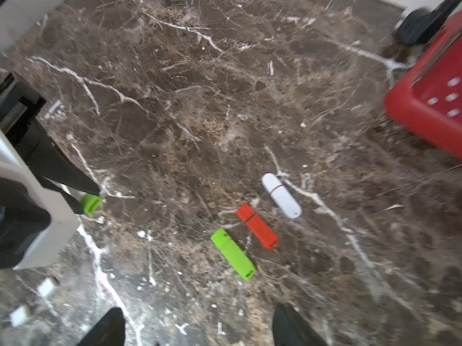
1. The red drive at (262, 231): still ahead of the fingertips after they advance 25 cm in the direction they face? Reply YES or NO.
NO.
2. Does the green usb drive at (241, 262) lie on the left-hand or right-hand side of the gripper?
Right.
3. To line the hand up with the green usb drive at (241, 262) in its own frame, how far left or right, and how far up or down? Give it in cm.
4.3 cm right, 8.5 cm down.
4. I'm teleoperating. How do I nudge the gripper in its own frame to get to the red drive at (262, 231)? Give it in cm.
6.9 cm right, 6.0 cm down, 14.3 cm forward.
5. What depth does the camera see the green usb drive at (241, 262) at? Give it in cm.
24.2 cm.
